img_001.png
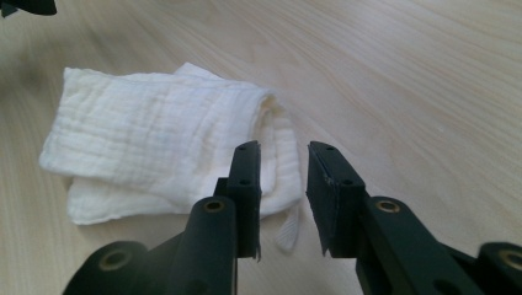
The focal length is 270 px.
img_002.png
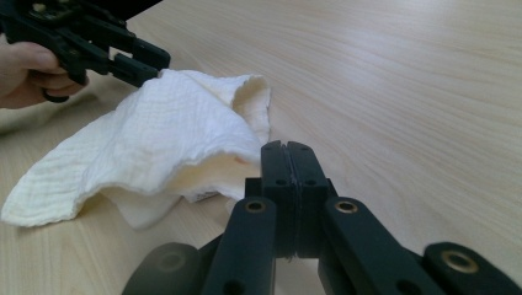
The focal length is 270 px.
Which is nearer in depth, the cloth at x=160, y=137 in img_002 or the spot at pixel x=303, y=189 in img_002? The spot at pixel x=303, y=189 in img_002
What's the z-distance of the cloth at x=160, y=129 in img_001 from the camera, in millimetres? 152 mm
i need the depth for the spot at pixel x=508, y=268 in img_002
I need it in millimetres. 124 mm
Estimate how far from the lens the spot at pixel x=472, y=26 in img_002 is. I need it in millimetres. 240 mm
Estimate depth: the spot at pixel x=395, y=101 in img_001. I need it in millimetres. 172 mm
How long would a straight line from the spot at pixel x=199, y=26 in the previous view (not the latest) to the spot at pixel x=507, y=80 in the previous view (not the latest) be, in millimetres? 243 mm
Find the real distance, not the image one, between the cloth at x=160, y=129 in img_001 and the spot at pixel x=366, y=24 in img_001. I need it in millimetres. 179 mm
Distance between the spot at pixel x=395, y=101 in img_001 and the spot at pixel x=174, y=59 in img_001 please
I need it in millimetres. 184 mm
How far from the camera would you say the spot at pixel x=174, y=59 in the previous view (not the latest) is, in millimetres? 238 mm
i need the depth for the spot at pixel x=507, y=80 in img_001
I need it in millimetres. 165 mm
